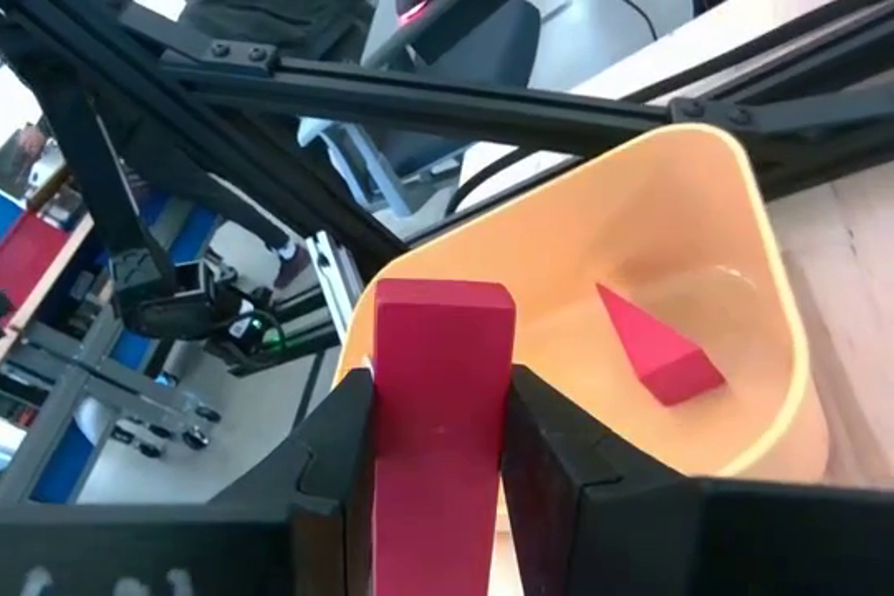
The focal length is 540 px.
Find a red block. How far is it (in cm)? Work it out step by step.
Position in the image: (674, 370)
Endpoints: (599, 284), (696, 393)
Span in pixels = sqrt((696 - 599)^2 + (393 - 284)^2) = 146 px
Actual span ≈ 6.3 cm
Depth = focal length * actual span / span in pixels = 540 * 6.3 / 146 = 23.3 cm
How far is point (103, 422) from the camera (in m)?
2.28
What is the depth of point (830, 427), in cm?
18.9
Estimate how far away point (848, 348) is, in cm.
19.8
